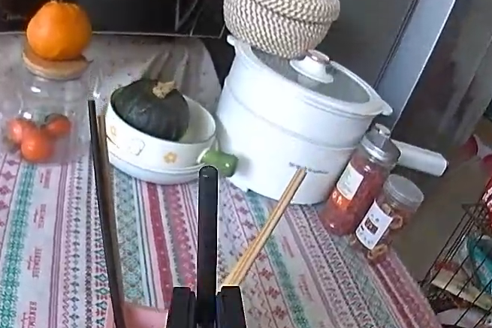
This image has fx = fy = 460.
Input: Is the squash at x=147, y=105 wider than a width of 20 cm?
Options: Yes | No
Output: No
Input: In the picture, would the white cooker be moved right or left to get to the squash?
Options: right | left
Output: left
